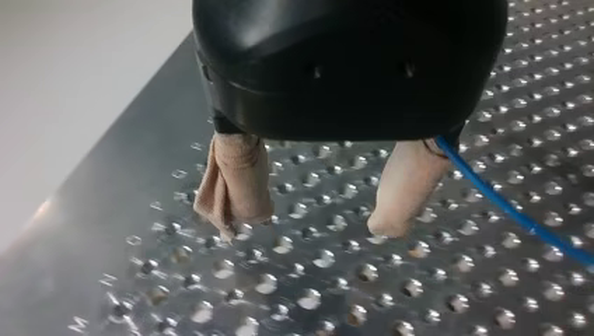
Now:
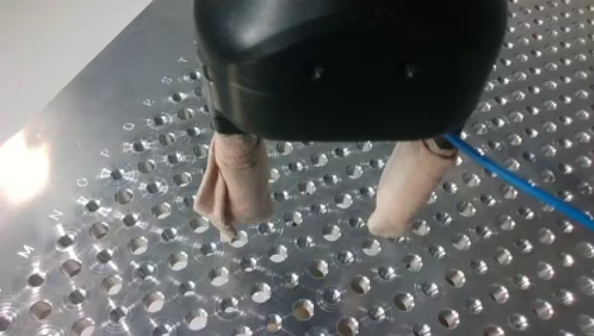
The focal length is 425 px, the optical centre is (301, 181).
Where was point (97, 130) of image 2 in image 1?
[145, 180]
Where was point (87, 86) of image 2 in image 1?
[129, 130]
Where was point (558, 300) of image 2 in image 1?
out of view
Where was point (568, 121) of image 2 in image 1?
out of view
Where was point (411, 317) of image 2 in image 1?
out of view
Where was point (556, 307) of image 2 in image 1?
out of view
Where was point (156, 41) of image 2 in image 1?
[196, 77]
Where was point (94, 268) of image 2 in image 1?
out of view
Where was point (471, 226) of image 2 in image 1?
[561, 272]
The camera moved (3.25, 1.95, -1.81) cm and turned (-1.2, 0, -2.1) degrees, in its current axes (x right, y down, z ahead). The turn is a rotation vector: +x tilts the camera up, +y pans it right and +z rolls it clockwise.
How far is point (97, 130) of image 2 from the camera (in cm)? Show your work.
Same point in image 1: (145, 180)
Lens distortion: small
Without the rotation = (145, 180) rotated by (1.2, 0, 2.1) degrees = (145, 165)
Parallax in x = 145 - 97 = 48 px
Pixels from centre = 145 - 301 = -156 px
Depth = (focal length · move right - pixels from centre · move ahead) / parallax = (425 · 3.25 - (-156) · (-1.81)) / 48 = (1381.25 - 282.36) / 48 = 1098.89 / 48 = 22.9 cm
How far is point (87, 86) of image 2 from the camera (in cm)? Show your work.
Same point in image 1: (129, 130)
Lens distortion: small
Without the rotation = (129, 130) rotated by (1.2, 0, 2.1) degrees = (131, 115)
Parallax in x = 131 - 87 = 44 px
Pixels from centre = 131 - 301 = -170 px
Depth = (focal length · move right - pixels from centre · move ahead) / parallax = (425 · 3.25 - (-170) · (-1.81)) / 44 = (1381.25 - 307.7) / 44 = 1073.55 / 44 = 24.4 cm
